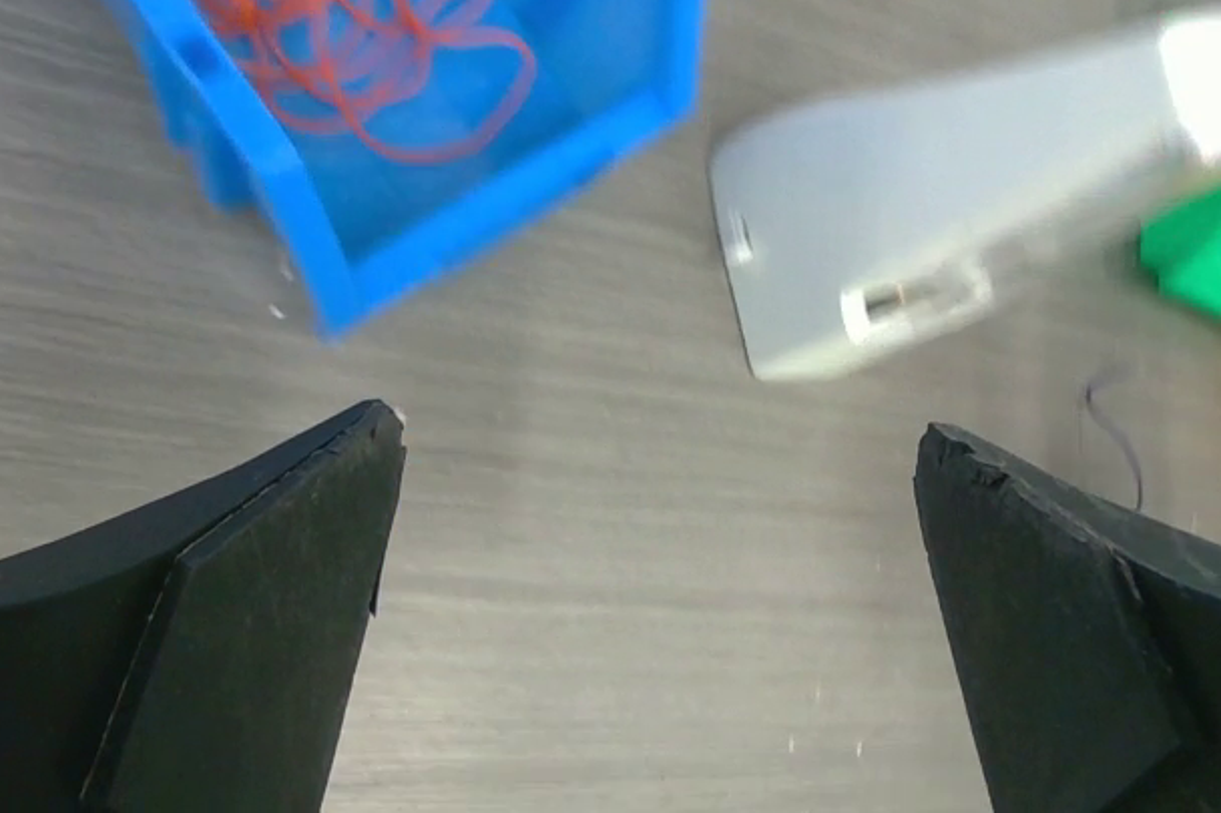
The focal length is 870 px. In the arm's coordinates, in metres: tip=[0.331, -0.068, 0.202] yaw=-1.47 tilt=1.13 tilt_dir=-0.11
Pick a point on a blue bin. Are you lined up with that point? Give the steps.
Blue bin: pixel (489, 211)
Going straight down, the gripper lands at: (449, 479)
Error right in the picture ≈ -0.003 m
Error up in the picture ≈ 0.084 m
Picture right, in the arm's axes = (cos(yaw), sin(yaw)) = (cos(-1.47), sin(-1.47)) = (0.101, -0.995)
Picture up, in the arm's axes = (-sin(yaw), cos(yaw)) = (0.995, 0.101)
Move = error right * picture right + error up * picture up = -0.003 * (0.101, -0.995) + 0.084 * (0.995, 0.101) = (0.083, 0.011) m
Goal = tip + move = (0.331, -0.068) + (0.083, 0.011) = (0.414, -0.057) m
Length of the move = sqrt(0.083^2 + 0.011^2) = 0.084 m
Lined up (within 0.02 m)? 0.084 >= 0.02, so no
